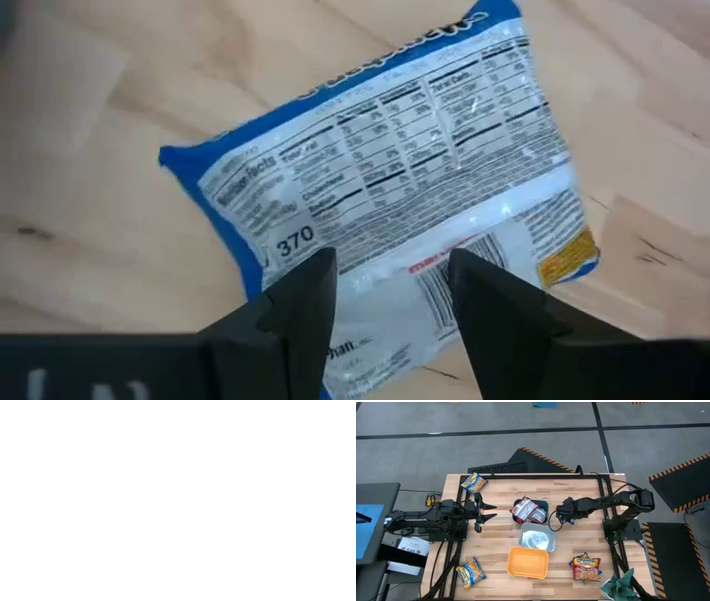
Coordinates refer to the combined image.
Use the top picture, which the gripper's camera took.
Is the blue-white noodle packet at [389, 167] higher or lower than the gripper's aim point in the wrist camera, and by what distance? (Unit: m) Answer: Up by 0.024 meters
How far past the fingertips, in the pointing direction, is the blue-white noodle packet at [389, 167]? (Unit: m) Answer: About 0.022 meters
